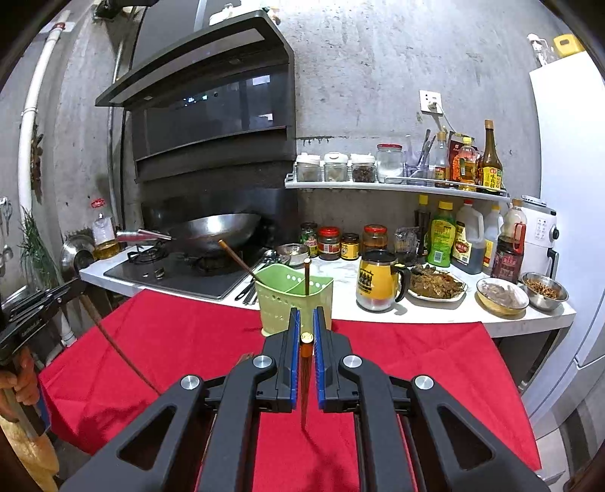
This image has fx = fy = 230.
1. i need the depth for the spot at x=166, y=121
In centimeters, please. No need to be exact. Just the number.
80
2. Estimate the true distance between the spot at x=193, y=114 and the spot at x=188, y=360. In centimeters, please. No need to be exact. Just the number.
93
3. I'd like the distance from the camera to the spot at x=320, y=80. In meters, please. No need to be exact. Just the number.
0.69
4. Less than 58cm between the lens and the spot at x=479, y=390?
Yes.
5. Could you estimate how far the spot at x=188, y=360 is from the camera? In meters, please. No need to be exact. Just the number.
0.38
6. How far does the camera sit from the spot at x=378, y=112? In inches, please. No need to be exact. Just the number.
27
